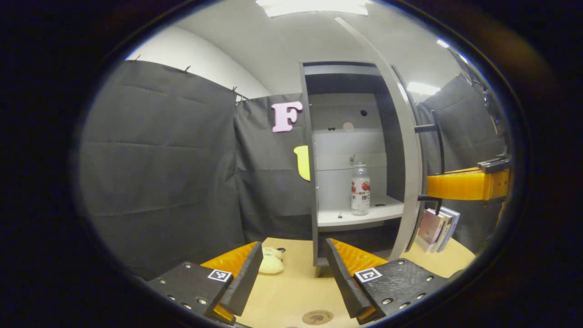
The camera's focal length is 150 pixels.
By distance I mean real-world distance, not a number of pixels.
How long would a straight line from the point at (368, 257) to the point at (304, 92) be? Estimated: 22.1 cm.
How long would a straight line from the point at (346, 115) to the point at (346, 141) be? Estimated: 7.0 cm.
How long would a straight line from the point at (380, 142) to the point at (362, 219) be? Estimated: 20.7 cm.
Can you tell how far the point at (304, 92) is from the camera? 17.6 cm.
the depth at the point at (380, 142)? Estimated at 28.5 cm.
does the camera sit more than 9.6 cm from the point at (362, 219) yes
